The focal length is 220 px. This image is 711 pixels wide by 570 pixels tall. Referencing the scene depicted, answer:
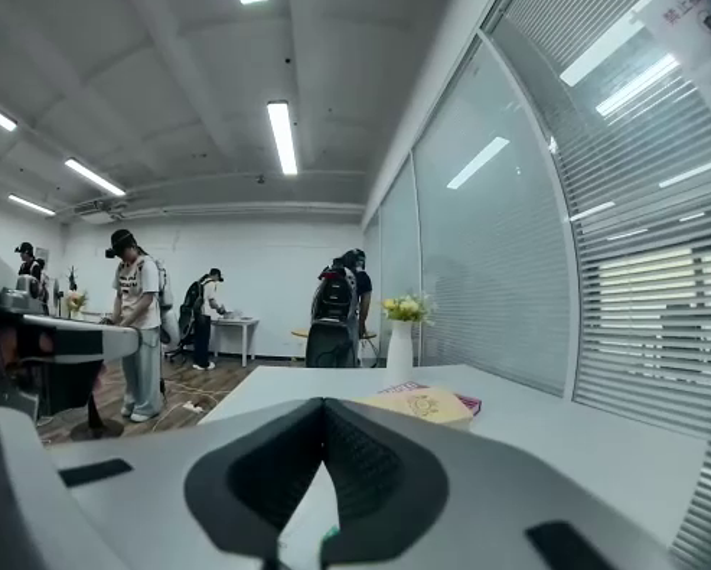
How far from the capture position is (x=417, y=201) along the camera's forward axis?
1725 millimetres

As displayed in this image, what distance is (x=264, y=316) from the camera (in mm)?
3762

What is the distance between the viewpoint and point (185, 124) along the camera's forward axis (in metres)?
2.437

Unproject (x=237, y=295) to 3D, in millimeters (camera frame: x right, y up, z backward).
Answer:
(-2223, -183, -3727)

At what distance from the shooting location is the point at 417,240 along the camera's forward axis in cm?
173.2

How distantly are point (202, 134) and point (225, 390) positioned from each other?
4046mm

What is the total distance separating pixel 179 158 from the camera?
10.100 feet

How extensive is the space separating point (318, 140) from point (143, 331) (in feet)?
11.847

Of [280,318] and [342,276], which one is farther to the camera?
[280,318]

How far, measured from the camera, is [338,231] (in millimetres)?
4184

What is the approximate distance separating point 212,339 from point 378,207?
12.339 ft

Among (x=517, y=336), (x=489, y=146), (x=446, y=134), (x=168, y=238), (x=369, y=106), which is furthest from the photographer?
(x=168, y=238)

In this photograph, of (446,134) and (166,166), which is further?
(166,166)

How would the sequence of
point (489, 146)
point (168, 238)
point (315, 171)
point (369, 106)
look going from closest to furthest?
point (489, 146), point (369, 106), point (315, 171), point (168, 238)

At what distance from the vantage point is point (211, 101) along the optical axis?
2180 mm

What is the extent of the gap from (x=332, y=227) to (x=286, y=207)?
3.270ft

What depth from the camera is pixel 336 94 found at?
241.0 centimetres

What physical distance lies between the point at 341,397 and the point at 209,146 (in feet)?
14.956

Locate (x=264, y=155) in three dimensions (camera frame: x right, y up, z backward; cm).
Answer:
(-163.1, 246.1, -351.7)

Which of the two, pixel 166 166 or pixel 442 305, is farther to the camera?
pixel 166 166

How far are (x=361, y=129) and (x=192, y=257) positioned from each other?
3930 millimetres

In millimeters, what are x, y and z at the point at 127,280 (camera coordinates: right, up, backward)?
(-1783, 53, -1177)

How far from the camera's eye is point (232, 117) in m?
2.576
